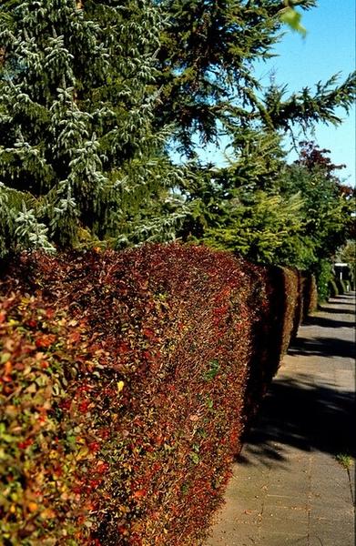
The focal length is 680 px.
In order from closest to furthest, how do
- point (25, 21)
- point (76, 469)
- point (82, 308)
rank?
1. point (76, 469)
2. point (82, 308)
3. point (25, 21)

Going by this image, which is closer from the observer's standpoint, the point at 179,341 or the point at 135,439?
the point at 135,439

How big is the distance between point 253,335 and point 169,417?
12.9 feet

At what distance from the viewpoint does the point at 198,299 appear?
417 cm

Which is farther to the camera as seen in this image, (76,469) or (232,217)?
(232,217)

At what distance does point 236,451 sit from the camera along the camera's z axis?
659 cm

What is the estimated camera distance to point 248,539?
196 inches

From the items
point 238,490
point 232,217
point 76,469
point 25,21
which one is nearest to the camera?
point 76,469

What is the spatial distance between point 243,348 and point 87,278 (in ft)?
11.7

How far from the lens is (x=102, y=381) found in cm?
237

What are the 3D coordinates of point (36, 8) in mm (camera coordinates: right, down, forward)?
(-2119, -3971, 10180)

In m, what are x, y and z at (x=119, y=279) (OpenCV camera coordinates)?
(-0.26, 0.03, 3.04)

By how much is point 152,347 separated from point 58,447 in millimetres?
1192

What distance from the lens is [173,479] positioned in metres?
3.52

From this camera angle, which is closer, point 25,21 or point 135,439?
point 135,439

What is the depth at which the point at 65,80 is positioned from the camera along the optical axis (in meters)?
10.3

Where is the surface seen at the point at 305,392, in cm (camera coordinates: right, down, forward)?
(203, 191, 1082)

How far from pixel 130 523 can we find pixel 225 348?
2434 millimetres

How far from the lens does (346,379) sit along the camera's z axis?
12328mm

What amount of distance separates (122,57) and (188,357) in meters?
8.53

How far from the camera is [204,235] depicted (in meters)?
12.6

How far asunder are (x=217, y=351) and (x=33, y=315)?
293cm

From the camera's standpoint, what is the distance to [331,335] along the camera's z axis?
2050 centimetres
